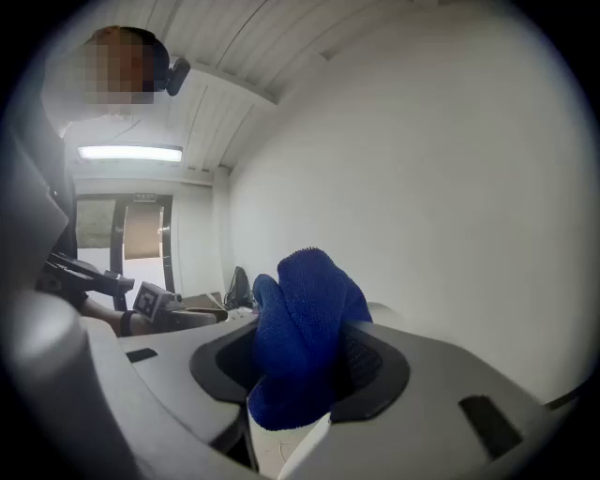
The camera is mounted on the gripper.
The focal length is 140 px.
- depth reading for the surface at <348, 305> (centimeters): 8.9
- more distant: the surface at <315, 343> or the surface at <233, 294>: surface at <233, 294>
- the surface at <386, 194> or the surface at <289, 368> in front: surface at <289, 368>
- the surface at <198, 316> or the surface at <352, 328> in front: surface at <352, 328>
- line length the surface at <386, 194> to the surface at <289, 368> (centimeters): 58.4
